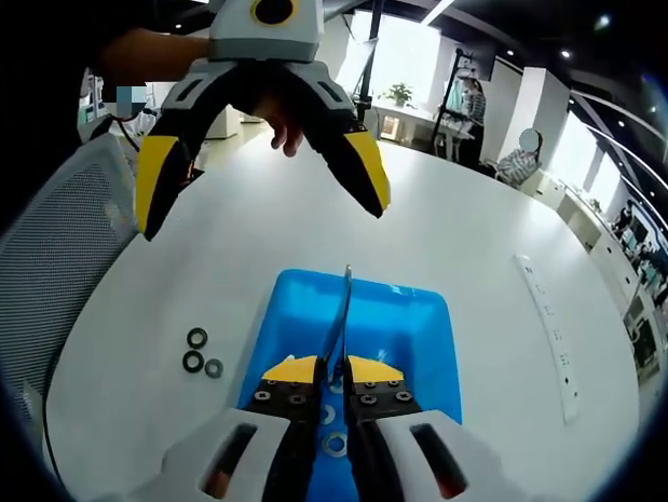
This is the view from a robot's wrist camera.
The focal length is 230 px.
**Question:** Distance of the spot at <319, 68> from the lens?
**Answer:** 13.0 cm.

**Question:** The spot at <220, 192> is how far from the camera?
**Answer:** 31.7 cm.

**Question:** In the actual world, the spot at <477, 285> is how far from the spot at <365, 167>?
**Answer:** 22.6 cm.

